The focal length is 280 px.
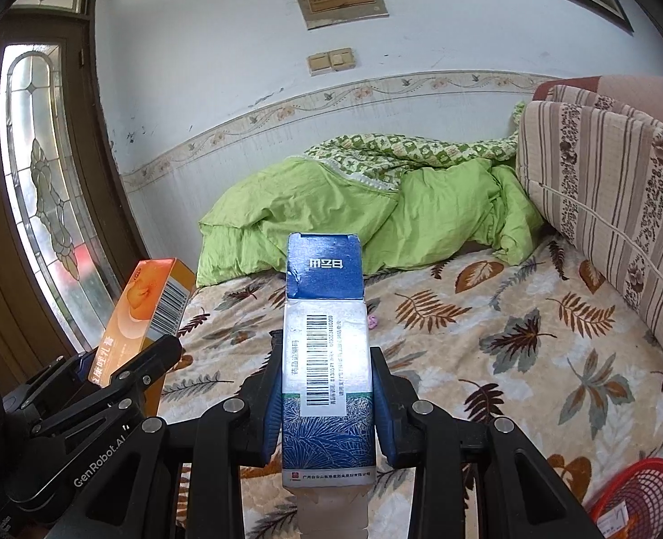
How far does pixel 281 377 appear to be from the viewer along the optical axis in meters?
0.098

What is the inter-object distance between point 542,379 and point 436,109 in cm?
95.8

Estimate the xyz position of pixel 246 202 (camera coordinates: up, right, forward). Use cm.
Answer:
(20.6, -25.9, 80.0)

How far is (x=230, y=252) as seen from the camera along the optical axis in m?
0.819

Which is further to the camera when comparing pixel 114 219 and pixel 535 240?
pixel 114 219

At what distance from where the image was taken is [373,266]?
75.4 cm

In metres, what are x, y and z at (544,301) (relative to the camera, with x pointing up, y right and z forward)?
(-0.061, 0.442, 0.446)

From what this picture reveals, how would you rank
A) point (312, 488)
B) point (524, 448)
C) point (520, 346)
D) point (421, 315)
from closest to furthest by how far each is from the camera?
point (524, 448)
point (312, 488)
point (520, 346)
point (421, 315)

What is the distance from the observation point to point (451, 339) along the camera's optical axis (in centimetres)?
45.1

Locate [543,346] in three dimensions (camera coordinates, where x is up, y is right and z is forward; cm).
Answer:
(-12.6, 36.3, 35.7)

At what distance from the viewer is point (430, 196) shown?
2.393 feet

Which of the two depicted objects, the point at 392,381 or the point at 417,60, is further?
the point at 417,60

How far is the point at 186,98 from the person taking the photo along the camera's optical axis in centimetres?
89.4

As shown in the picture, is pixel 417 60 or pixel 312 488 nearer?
pixel 312 488

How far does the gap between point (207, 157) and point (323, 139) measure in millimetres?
488

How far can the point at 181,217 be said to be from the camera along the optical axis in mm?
1118

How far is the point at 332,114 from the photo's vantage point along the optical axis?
36.03 inches

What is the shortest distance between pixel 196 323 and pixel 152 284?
0.632 m

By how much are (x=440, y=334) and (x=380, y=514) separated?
1.086 ft

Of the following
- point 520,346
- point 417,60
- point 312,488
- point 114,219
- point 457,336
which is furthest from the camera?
point 114,219

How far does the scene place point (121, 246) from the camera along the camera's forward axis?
3.130 ft

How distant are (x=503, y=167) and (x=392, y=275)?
19.91 inches

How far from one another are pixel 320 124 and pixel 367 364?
1014mm
